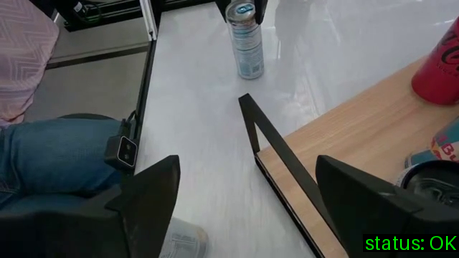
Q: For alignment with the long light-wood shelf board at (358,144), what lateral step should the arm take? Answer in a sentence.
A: The lateral offset of the long light-wood shelf board at (358,144) from the gripper fingertips is 16.0 cm to the right.
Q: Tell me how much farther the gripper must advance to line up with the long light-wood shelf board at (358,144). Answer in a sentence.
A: Measured along the approach axis, the fingertips are short of the long light-wood shelf board at (358,144) by 18.3 cm.
